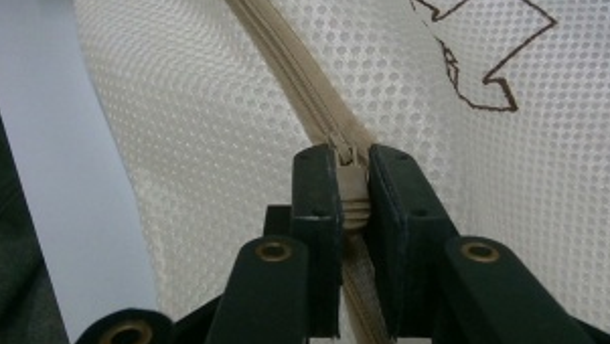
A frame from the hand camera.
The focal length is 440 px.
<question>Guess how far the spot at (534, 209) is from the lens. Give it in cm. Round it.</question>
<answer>16 centimetres.</answer>
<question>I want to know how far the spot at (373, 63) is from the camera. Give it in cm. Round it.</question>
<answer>13 centimetres.</answer>
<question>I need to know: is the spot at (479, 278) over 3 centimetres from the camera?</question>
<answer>Yes.</answer>
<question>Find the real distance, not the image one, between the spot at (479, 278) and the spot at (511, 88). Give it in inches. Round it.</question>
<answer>5 inches.</answer>
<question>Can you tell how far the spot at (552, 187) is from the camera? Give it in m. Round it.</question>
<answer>0.16 metres.</answer>
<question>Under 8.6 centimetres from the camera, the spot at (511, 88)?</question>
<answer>No.</answer>
